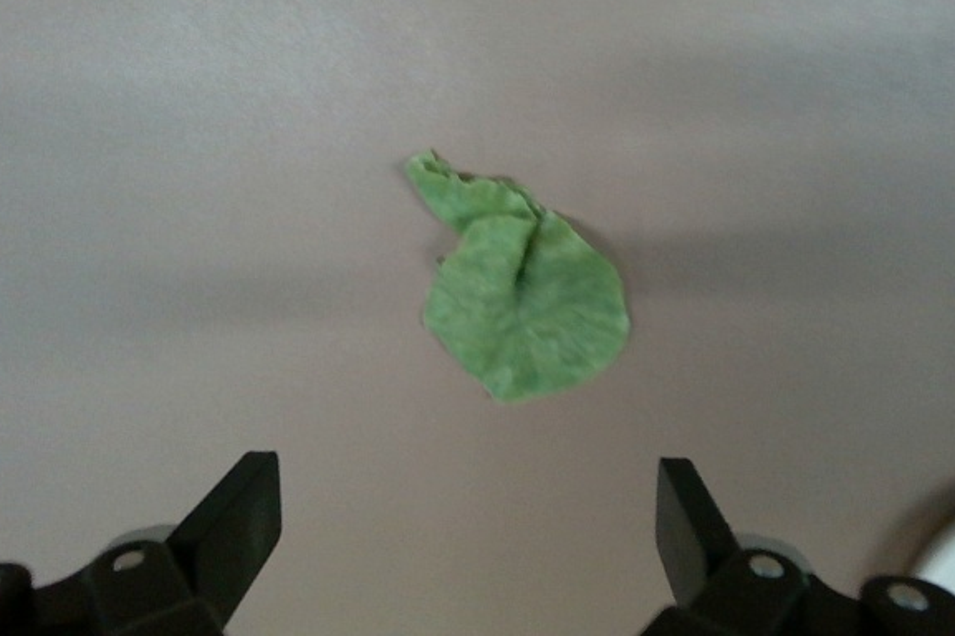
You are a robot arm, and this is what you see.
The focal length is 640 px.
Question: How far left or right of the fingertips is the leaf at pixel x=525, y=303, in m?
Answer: Right: 0.018 m.

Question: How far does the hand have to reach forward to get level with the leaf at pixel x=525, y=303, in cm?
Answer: 17.8 cm.

